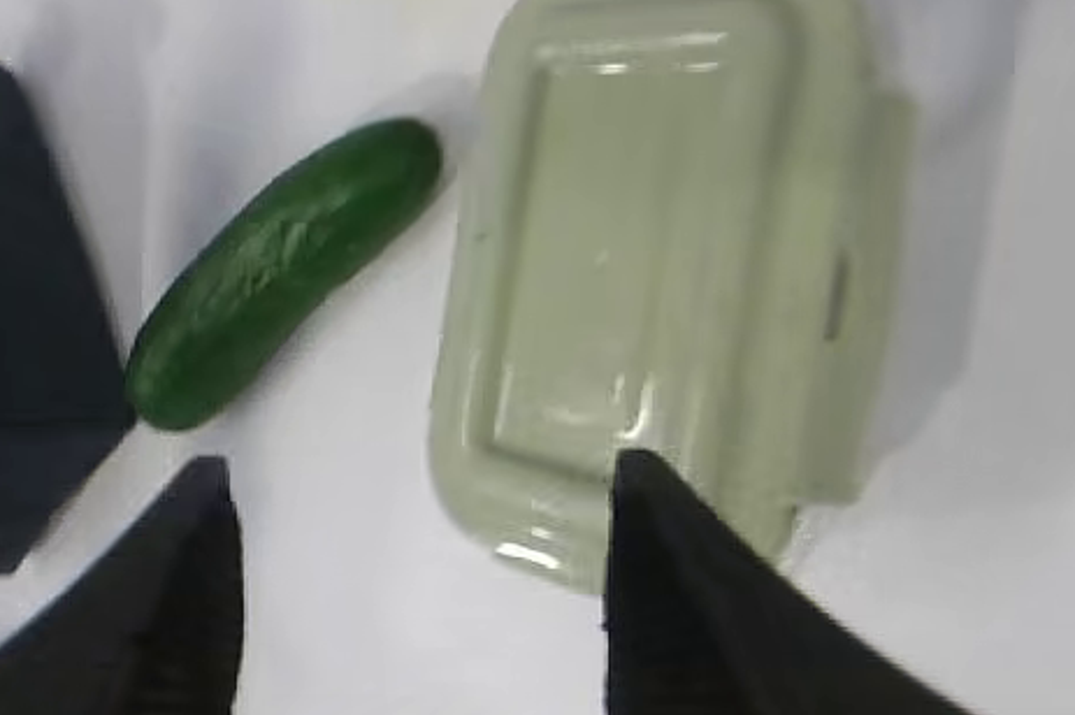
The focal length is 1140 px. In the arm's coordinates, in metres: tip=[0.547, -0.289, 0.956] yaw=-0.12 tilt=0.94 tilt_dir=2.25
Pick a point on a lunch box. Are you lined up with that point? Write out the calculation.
Lunch box: pixel (667, 268)
Where the gripper would land if lowered vertically: (983, 507)
Error right in the image ≈ -0.038 m
Error up in the image ≈ 0.050 m
Image right, in the arm's axes = (cos(yaw), sin(yaw)) = (cos(-0.12), sin(-0.12)) = (0.993, -0.120)
Image up, in the arm's axes = (-sin(yaw), cos(yaw)) = (0.120, 0.993)
Move = error right × image right + error up × image up = -0.038 × (0.993, -0.120) + 0.050 × (0.120, 0.993) = (-0.032, 0.054) m
Target = tip + move = (0.547, -0.289) + (-0.032, 0.054) = (0.515, -0.235) m
Length of the move = √((-0.032)² + 0.054²) = 0.063 m
Lined up (within 0.02 m)? 0.063 ≥ 0.02, so no
